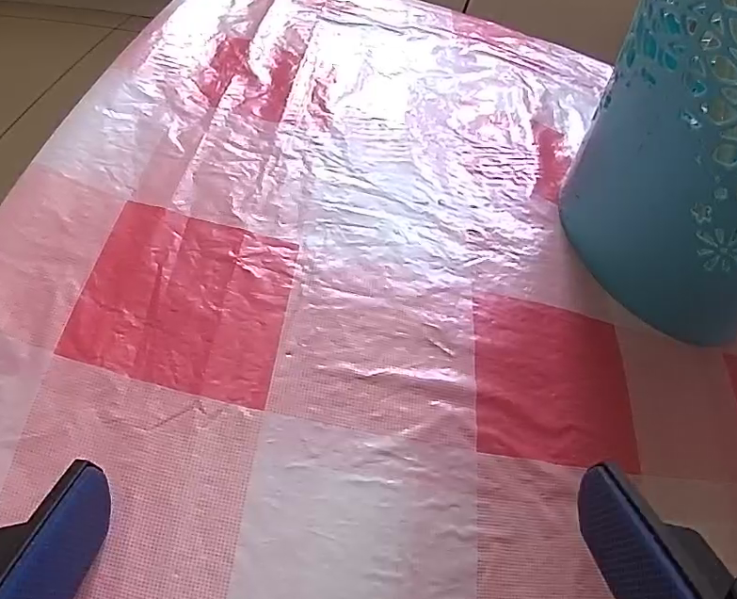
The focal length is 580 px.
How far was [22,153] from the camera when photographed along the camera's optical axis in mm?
756

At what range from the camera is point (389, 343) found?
15.8 cm

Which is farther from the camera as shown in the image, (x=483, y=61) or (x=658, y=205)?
(x=483, y=61)

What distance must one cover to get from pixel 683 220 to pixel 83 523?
182mm

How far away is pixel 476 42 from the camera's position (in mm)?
300

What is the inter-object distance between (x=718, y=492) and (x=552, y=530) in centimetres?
6.9

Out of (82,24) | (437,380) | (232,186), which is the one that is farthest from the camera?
(82,24)

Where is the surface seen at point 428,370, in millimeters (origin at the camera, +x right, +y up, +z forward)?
(16, -19, 157)

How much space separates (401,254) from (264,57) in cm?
11.7

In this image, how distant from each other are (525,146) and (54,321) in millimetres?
200

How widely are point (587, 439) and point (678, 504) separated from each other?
37 millimetres

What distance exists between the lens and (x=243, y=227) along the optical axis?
170 mm

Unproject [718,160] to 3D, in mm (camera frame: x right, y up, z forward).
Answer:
(103, 40, 144)

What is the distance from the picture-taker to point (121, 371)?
0.428ft

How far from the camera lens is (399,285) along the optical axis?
173 millimetres

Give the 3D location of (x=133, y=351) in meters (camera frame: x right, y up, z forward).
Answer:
(-0.058, -0.013, 0.135)

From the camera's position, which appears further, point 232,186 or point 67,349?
point 232,186

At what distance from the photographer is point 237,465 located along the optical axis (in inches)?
4.93

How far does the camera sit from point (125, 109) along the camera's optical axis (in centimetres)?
18.4

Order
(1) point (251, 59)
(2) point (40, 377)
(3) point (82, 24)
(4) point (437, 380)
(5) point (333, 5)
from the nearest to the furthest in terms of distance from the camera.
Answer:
(2) point (40, 377), (4) point (437, 380), (1) point (251, 59), (5) point (333, 5), (3) point (82, 24)

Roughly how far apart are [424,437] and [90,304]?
0.304 feet

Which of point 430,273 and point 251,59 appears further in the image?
point 251,59

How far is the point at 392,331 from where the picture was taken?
0.530 ft
